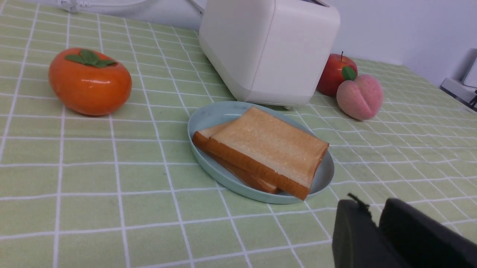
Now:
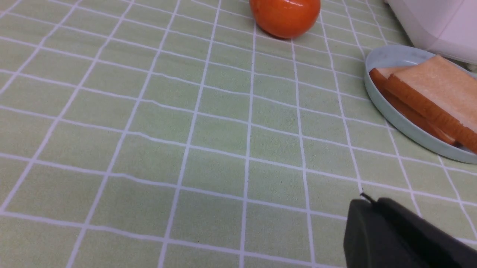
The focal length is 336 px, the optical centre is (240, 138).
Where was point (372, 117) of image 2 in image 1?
[201, 181]
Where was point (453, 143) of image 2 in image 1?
[275, 190]
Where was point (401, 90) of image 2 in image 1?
[222, 150]
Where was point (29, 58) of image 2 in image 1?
out of view
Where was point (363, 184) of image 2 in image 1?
[196, 263]
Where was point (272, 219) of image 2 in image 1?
out of view
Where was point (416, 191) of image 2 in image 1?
[249, 251]
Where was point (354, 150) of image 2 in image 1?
[185, 225]
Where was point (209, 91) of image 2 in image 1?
[1, 205]
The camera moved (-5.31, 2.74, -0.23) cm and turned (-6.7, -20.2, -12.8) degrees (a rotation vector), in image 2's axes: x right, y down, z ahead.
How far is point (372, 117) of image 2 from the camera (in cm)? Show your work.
Same point in image 1: (201, 181)
Lens distortion: small
Without the rotation = (201, 181) rotated by (6.7, 20.2, 12.8) degrees = (316, 145)
Disparity in x = 316 − 372 = -56 px
Pixels from centre = 316 − 240 = 76 px
Depth = (focal length × move right − pixels from centre × move ahead) / disparity = (336 × (-5.31) − 76 × (-0.23)) / (-56) = (-1784.16 − (-17.48)) / (-56) = -1766.68 / (-56) = 31.5 cm
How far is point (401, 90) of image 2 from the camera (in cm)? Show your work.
Same point in image 1: (222, 150)
Lens distortion: small
Without the rotation = (222, 150) rotated by (6.7, 20.2, 12.8) degrees = (345, 119)
Disparity in x = 345 − 401 = -56 px
Pixels from centre = 345 − 240 = 105 px
Depth = (focal length × move right − pixels from centre × move ahead) / disparity = (336 × (-5.31) − 105 × (-0.23)) / (-56) = (-1784.16 − (-24.15)) / (-56) = -1760.01 / (-56) = 31.4 cm
